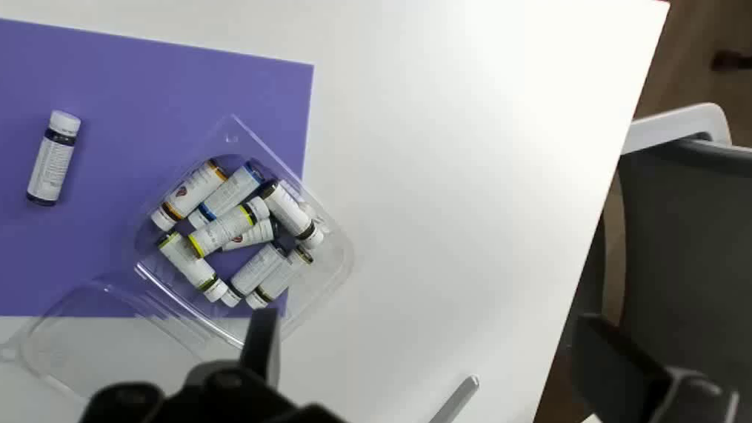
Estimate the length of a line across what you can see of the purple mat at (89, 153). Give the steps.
Real size ≈ 22.5 cm
Edge pixels: (76, 284), (102, 34)
Size in pixels = √((102 − 76)² + (284 − 34)²) = 251 px
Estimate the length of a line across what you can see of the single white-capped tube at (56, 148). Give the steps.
Real size ≈ 7.9 cm
Edge pixels: (39, 203), (68, 113)
Size in pixels = √((68 − 39)² + (203 − 113)²) = 95 px
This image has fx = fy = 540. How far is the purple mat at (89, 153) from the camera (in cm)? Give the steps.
Depth = focal length × real size / size in pixels = 540 × 22.5 / 251 = 48.4 cm
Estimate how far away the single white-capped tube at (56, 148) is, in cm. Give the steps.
Depth = focal length × real size / size in pixels = 540 × 7.9 / 95 = 44.9 cm
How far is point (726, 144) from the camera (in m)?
0.74
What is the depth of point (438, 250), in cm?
61.2
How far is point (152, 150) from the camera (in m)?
0.49
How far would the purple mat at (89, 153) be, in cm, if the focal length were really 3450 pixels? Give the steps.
Depth = focal length × real size / size in pixels = 3450 × 22.5 / 251 = 309.3 cm
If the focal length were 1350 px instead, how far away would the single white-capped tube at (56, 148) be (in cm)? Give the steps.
Depth = focal length × real size / size in pixels = 1350 × 7.9 / 95 = 112.3 cm
